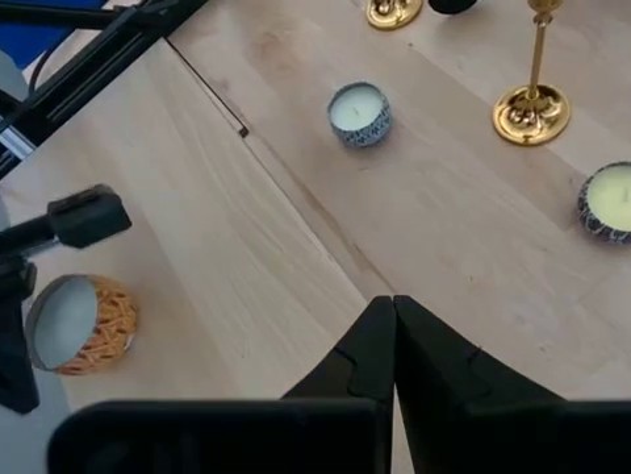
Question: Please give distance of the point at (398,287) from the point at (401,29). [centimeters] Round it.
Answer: Roughly 30cm.

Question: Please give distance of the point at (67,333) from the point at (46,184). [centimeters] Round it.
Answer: Roughly 17cm.

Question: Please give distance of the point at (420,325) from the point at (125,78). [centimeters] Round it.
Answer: Roughly 38cm.

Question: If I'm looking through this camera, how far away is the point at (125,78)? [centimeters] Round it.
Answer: About 38cm from the camera.

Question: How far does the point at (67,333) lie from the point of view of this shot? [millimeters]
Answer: It's roughly 265mm from the lens.

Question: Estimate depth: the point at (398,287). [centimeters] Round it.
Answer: Maybe 38cm.

